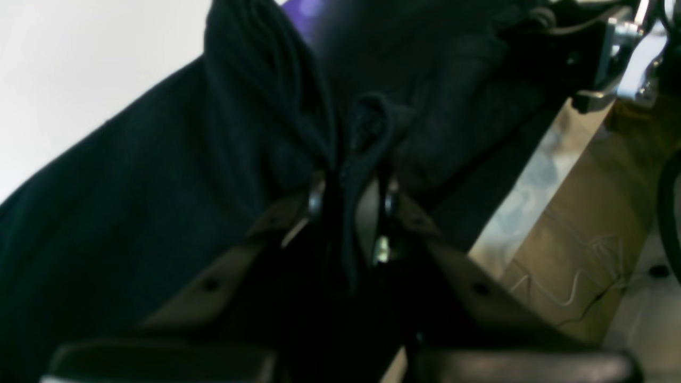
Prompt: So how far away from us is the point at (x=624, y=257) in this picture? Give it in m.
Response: About 1.43 meters

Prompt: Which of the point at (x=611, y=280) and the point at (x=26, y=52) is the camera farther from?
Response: The point at (x=611, y=280)

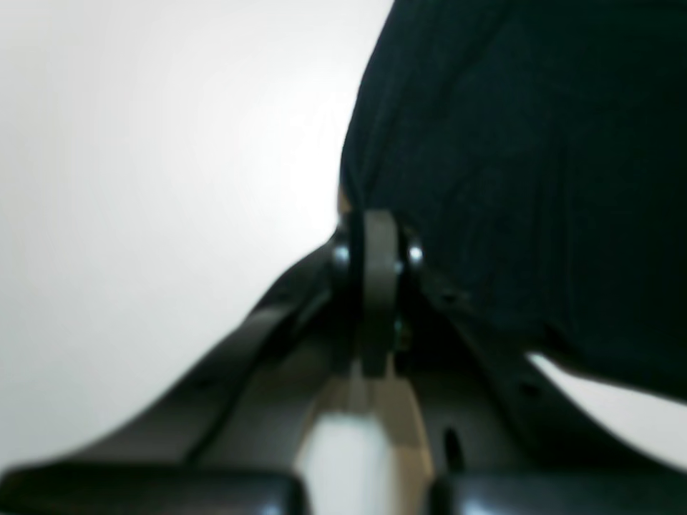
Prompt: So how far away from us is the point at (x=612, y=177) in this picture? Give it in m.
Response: About 0.17 meters

